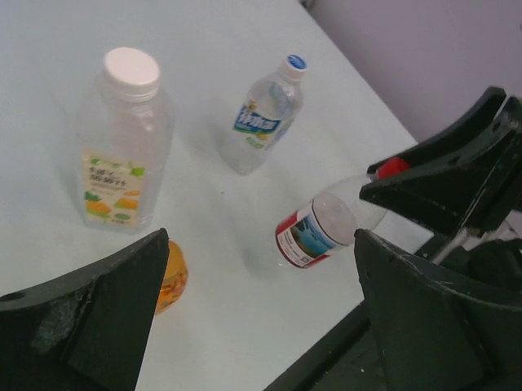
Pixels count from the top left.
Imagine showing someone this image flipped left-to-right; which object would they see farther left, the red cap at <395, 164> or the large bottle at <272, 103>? the red cap
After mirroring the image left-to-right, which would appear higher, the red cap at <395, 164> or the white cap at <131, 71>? the white cap
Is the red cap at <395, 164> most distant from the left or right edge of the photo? left
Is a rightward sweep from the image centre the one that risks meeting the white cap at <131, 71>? no
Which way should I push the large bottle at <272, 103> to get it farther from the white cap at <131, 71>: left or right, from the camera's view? right
